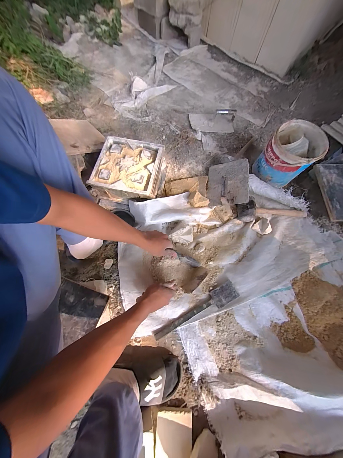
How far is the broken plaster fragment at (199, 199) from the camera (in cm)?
65.2
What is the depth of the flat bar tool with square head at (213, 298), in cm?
54.5
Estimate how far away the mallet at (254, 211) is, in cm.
66.2
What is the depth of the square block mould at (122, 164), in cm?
65.3
